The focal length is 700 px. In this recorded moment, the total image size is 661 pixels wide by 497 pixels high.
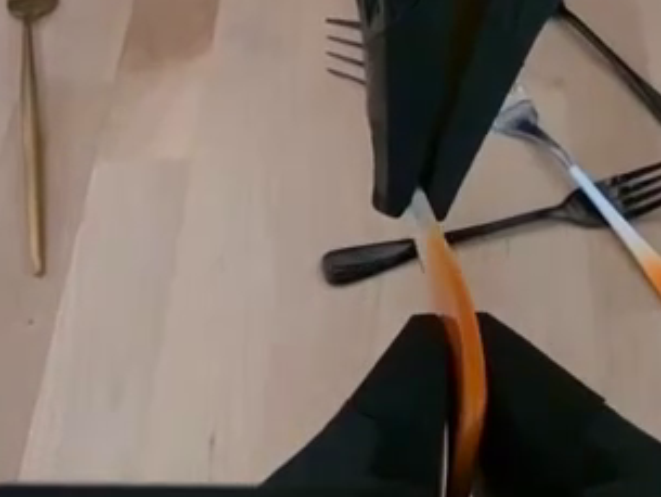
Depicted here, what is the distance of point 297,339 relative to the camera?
303 mm

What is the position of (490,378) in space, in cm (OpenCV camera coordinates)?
(1.9, 1.5, 8.3)

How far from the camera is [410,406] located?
0.074 m

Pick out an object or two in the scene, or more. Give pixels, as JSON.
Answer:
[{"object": "orange handle", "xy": [445, 304]}]

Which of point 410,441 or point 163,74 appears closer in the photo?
point 410,441

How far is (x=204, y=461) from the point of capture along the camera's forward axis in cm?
28.4

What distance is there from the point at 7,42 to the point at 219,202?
6.29 inches

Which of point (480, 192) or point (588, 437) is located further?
point (480, 192)

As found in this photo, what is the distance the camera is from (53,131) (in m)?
0.358

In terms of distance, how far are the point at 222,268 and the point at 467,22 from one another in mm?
208

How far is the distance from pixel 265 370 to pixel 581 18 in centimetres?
25.7

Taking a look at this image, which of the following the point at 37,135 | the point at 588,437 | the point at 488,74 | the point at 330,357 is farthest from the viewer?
the point at 37,135

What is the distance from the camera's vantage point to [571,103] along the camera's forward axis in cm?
35.2

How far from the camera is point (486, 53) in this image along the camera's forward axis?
12.9 cm

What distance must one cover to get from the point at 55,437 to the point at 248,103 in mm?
178

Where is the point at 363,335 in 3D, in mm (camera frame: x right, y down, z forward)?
(15, 37, 303)

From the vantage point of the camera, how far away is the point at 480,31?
127mm

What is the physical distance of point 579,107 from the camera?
0.350 metres
